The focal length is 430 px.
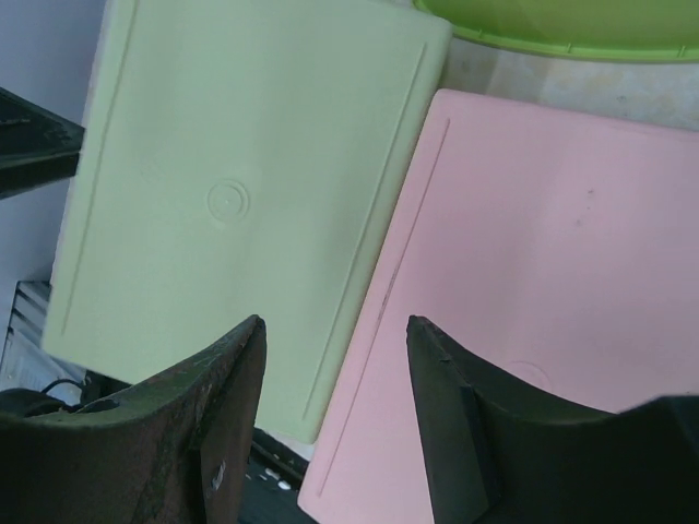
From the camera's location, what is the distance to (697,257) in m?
0.174

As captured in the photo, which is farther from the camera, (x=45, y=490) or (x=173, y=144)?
(x=173, y=144)

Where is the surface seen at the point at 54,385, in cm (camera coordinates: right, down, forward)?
(-37.4, 15.3, 53.6)

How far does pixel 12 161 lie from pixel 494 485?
30.5cm

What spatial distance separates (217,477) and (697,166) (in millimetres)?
210

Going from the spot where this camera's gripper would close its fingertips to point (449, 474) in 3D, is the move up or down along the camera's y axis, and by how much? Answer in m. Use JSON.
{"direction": "down", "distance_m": 0.026}

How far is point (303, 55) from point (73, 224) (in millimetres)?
173

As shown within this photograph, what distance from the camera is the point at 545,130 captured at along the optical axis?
20.3 centimetres

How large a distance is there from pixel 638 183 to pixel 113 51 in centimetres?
28.5

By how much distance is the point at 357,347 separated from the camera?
24.8 centimetres

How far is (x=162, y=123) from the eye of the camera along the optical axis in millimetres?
251

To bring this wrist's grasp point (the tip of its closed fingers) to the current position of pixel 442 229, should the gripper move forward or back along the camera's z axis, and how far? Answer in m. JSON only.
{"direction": "forward", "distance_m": 0.077}

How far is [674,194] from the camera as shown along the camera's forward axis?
0.586ft

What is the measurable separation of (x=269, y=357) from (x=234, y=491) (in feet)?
0.520

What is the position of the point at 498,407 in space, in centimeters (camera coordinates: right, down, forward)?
(2.5, 2.4, 7.2)

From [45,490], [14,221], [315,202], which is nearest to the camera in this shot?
[45,490]

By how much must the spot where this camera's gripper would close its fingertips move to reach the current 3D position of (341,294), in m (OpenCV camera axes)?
(-0.001, -0.003, 0.103)

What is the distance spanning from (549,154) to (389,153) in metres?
0.083

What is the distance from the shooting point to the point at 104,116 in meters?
0.252

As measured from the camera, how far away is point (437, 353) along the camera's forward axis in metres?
0.107

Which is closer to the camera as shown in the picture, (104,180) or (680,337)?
(680,337)

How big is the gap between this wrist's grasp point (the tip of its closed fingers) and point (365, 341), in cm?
10.0

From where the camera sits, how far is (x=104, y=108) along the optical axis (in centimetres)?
25.1

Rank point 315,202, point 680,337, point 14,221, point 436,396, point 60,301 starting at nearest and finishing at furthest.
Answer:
1. point 436,396
2. point 680,337
3. point 315,202
4. point 60,301
5. point 14,221

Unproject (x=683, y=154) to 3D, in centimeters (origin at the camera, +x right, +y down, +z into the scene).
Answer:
(14.0, -4.7, 17.8)

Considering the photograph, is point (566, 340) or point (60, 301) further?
point (60, 301)

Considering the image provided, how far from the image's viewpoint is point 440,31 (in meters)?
0.229
